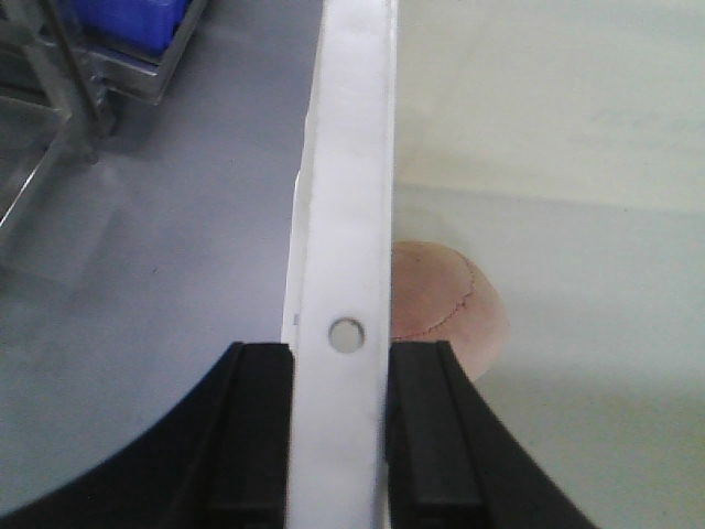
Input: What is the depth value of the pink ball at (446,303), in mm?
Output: About 269mm.
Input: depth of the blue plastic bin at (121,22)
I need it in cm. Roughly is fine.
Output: That's 124cm.
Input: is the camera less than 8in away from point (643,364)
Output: No
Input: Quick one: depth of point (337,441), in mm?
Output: Approximately 92mm.
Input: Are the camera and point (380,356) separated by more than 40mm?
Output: Yes
